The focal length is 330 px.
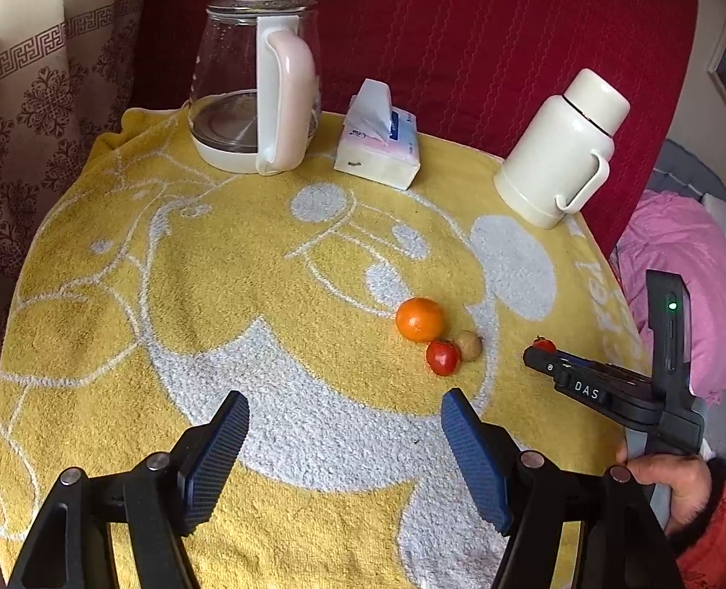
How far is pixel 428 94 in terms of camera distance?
2.448 ft

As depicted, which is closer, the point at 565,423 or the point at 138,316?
the point at 138,316

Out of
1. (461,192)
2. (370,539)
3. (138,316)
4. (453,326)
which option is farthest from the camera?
(461,192)

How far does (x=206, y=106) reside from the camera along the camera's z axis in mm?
293

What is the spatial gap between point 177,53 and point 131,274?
78.6cm

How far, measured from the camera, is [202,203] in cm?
28.5

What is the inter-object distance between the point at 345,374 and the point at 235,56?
297 millimetres

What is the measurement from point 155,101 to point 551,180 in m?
0.974

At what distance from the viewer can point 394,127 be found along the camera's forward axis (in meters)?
0.366

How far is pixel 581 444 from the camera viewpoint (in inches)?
10.35

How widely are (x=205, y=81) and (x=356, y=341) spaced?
0.293 metres

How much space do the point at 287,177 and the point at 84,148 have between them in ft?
1.747

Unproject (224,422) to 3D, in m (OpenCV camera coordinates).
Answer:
(-0.043, 0.040, 0.092)

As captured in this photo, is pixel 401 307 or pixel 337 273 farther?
pixel 337 273

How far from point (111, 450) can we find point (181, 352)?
0.092 meters

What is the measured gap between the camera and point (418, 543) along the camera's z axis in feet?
0.602

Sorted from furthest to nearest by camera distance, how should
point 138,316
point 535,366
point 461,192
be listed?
point 461,192
point 535,366
point 138,316

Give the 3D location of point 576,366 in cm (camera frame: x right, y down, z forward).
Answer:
(15.8, 5.0, 20.1)

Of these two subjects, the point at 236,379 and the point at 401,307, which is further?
the point at 401,307

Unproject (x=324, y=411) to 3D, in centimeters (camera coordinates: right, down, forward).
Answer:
(-2.7, 8.3, 22.1)

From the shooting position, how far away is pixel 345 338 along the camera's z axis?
25.8cm

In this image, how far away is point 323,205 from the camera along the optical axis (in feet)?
1.080

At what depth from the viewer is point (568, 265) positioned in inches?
16.13
